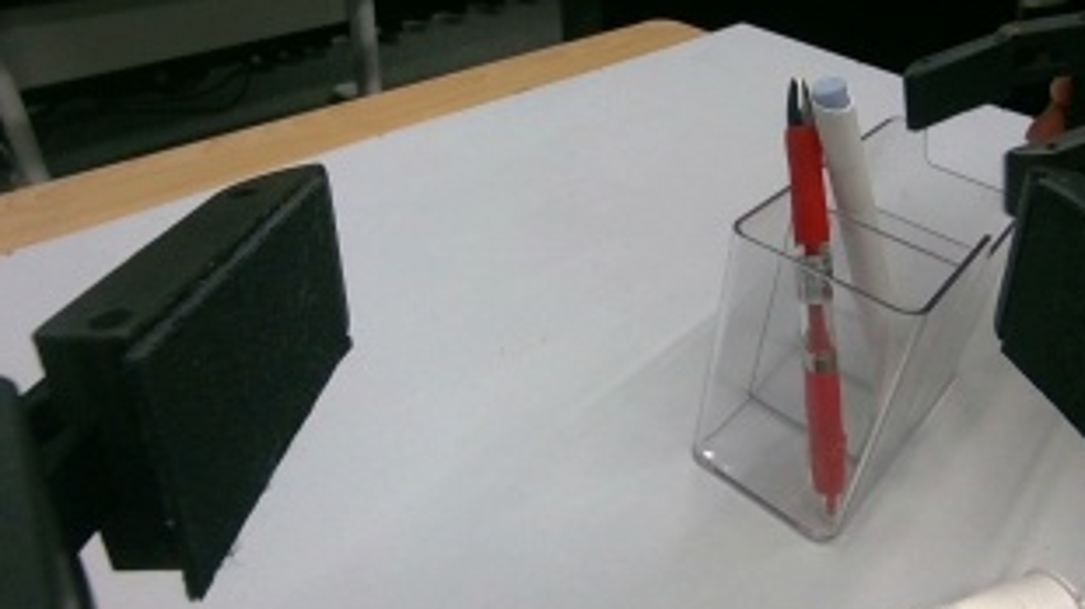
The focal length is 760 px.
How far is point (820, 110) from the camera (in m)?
0.235
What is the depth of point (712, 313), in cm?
36.2
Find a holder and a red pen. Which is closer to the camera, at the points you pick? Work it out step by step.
Holder: at (897, 313), depth ≈ 20.4 cm
Red pen: at (803, 141), depth ≈ 24.6 cm
Depths: 20.4 < 24.6
Answer: holder
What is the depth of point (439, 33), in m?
2.493
